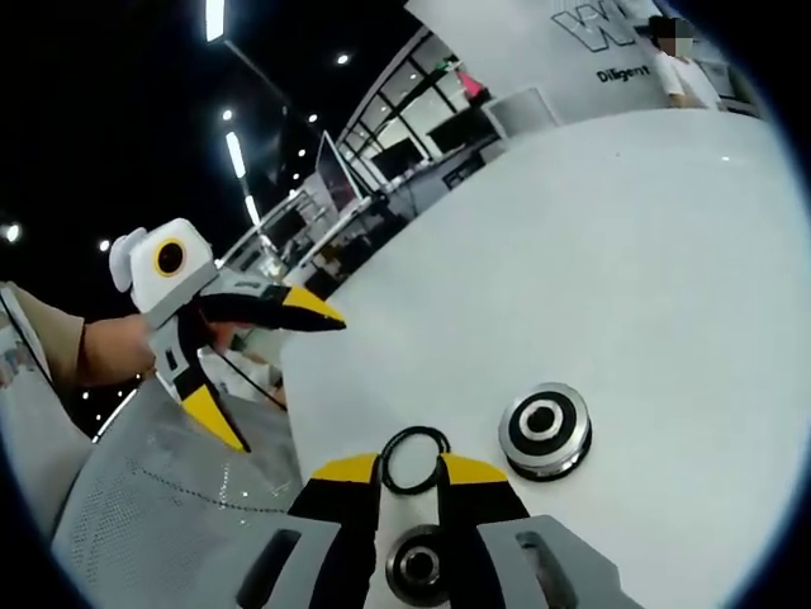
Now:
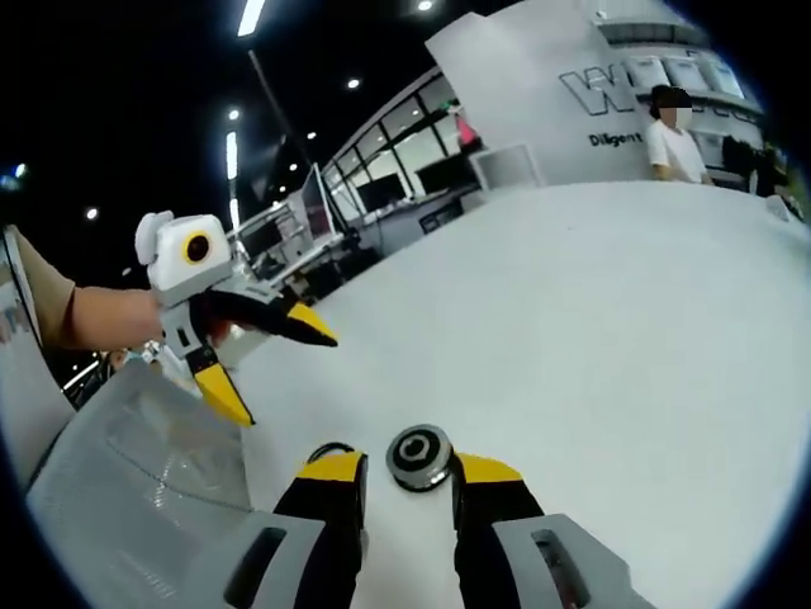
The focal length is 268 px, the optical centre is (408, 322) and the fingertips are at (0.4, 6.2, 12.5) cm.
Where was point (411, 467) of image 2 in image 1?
[537, 449]
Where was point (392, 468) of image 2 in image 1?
[509, 452]
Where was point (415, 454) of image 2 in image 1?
[543, 430]
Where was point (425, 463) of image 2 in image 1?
[558, 443]
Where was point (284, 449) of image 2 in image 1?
[326, 444]
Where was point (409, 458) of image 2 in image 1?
[536, 436]
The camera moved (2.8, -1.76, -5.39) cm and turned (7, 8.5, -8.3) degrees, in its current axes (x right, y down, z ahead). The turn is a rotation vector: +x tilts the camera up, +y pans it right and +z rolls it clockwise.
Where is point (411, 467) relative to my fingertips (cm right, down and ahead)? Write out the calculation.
Same point in image 1: (537, 449)
Lens distortion: too large to triangulate
Depth ≈ 14.4 cm
Right of the camera ≈ 0.2 cm
Down from the camera ≈ 8.6 cm
From the fingertips = (right, down, depth) − fingertips = (0.2, 8.6, 14.4) − (0.4, 6.2, 12.5) = (-0.2, 2.4, 1.9) cm
If I closed now, would that point be between the fingertips? no
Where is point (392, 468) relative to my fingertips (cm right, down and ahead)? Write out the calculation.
Same point in image 1: (509, 452)
Lens distortion: too large to triangulate
Depth ≈ 14.9 cm
Right of the camera ≈ -1.0 cm
Down from the camera ≈ 9.0 cm
From the fingertips = (right, down, depth) − fingertips = (-1.0, 9.0, 14.9) − (0.4, 6.2, 12.5) = (-1.4, 2.8, 2.4) cm
If I closed now, would that point be between the fingertips? no
